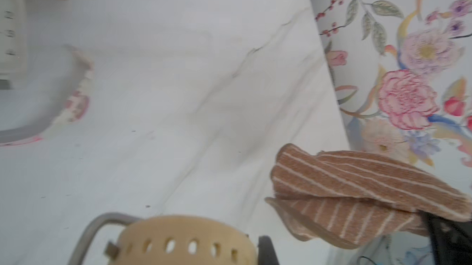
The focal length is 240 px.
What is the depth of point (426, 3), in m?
0.576
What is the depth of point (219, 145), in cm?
38.1
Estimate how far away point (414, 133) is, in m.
0.624
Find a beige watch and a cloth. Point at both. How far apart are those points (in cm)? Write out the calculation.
Beige watch: pixel (190, 249), depth: about 6.9 cm
Cloth: pixel (348, 197), depth: about 20.5 cm
Gap across the image: about 10.0 cm
Depth gap = 20.5 - 6.9 = 13.6 cm
Straight-line distance = sqrt(gap across the image^2 + depth gap^2) = sqrt(10.0^2 + 13.6^2) = 16.9 cm
